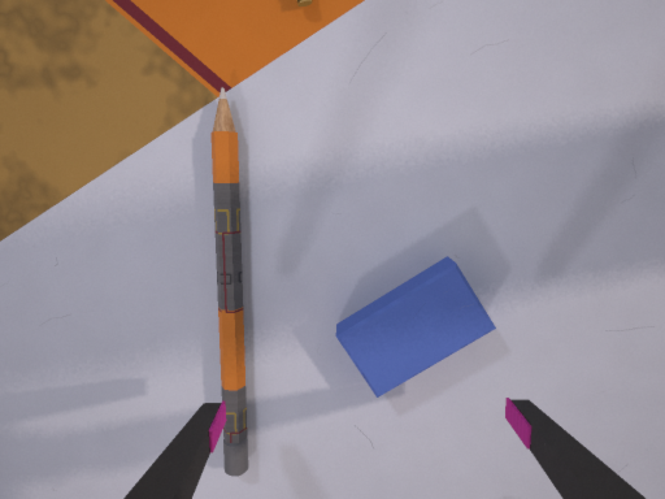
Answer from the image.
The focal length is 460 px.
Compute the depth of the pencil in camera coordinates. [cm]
15.8cm
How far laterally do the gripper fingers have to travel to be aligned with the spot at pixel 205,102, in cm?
5.3cm to the left
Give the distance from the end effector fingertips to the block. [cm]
3.0cm
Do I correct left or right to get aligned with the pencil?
Left
